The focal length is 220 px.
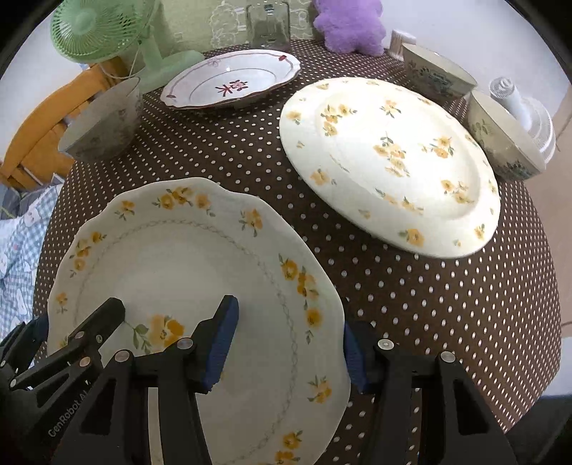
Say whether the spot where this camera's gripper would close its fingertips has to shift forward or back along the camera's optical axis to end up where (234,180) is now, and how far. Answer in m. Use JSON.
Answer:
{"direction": "forward", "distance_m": 0.037}

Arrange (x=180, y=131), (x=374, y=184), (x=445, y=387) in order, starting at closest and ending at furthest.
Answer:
1. (x=445, y=387)
2. (x=374, y=184)
3. (x=180, y=131)

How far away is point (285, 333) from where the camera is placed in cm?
10.6

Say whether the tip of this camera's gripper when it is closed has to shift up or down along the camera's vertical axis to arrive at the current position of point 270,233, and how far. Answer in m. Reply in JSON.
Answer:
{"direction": "up", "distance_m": 0.042}

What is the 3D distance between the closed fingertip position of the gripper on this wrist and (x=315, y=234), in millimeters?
51

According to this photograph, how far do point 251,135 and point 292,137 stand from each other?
0.221 ft

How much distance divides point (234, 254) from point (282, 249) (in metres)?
0.03

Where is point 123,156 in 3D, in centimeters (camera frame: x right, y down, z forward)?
(-19.3, -10.7, 19.6)

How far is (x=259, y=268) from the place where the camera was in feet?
0.39

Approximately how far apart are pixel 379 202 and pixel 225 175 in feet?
0.39

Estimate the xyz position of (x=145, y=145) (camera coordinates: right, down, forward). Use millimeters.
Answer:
(-160, -115, 198)

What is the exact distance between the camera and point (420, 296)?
127 millimetres

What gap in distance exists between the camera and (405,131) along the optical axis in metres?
0.17

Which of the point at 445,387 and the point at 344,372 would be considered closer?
the point at 445,387

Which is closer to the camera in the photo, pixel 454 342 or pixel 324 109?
pixel 454 342

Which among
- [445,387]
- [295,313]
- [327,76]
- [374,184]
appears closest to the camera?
[445,387]

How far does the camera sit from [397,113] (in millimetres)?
178

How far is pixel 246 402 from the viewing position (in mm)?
97

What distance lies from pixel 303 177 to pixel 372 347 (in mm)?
96

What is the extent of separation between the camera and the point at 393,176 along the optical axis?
6.10 inches

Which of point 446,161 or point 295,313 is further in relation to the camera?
point 446,161

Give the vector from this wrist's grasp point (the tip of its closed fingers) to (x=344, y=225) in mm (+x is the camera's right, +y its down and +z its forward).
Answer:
(41, -50, 19)

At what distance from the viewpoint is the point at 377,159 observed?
0.531 feet

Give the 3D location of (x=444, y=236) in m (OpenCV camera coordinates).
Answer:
(0.097, -0.005, 0.107)

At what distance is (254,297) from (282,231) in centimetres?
3.9

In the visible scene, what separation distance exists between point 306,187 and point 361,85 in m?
0.14

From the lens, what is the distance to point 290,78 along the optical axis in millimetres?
176
